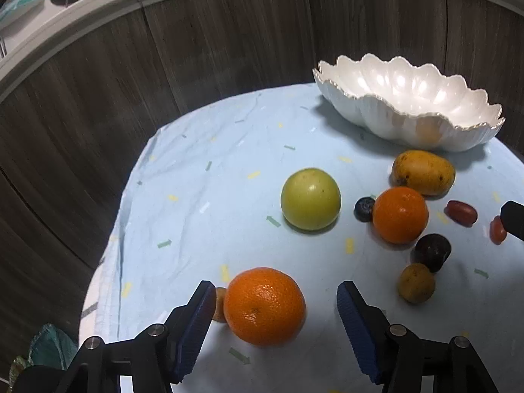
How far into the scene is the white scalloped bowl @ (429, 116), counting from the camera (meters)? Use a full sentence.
The white scalloped bowl @ (429, 116) has a depth from the camera of 0.16 meters.
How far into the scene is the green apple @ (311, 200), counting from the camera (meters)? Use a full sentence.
The green apple @ (311, 200) has a depth from the camera of 0.16 meters.
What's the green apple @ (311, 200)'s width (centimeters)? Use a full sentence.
The breadth of the green apple @ (311, 200) is about 5 centimeters.
